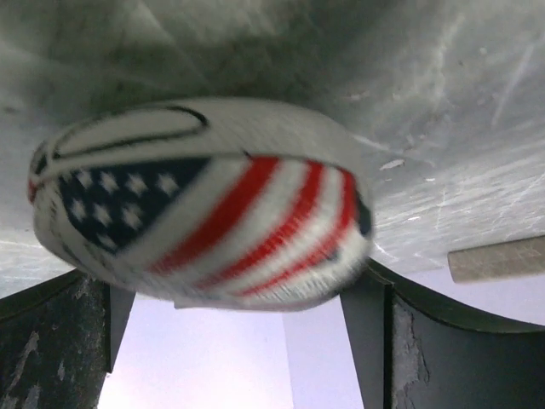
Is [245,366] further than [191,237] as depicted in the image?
Yes

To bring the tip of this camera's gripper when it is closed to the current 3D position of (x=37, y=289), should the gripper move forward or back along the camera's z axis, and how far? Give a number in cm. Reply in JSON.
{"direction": "back", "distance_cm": 5.9}

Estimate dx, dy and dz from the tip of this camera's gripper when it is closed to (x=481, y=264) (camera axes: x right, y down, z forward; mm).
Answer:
(222, 42, 231)

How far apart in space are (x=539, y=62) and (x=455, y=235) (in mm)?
233

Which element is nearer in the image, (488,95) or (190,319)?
(488,95)

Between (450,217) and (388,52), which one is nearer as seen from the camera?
(388,52)

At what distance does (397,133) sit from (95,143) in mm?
69

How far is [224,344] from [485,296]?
47.4 centimetres

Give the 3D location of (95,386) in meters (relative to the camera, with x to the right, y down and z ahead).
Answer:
(-0.051, 0.052, 0.103)

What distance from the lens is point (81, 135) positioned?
6.1 centimetres

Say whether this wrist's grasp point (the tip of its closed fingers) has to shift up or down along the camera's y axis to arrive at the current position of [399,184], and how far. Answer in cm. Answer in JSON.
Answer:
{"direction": "up", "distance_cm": 2.5}

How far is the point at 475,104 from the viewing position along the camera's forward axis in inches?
3.28

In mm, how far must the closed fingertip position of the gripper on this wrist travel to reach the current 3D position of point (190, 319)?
598

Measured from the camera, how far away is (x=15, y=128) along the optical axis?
67mm

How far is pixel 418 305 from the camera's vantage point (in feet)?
0.266

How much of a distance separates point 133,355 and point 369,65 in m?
0.648

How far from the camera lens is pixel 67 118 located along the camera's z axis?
0.220 feet

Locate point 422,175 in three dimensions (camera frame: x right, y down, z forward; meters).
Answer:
(0.051, -0.010, 0.129)

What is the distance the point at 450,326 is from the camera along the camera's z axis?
0.209 feet

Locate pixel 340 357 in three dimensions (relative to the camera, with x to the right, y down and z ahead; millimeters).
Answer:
(137, 313, 764)

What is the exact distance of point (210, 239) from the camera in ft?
0.202

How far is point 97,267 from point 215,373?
2.329 ft

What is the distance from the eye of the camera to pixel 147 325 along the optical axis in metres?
0.631

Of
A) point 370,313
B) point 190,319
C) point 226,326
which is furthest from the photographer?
point 226,326

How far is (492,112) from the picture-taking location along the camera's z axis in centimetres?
8.8

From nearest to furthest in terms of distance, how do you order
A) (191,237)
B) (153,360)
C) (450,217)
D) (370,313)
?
(191,237) → (370,313) → (450,217) → (153,360)

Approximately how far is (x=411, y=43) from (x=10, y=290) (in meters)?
0.356
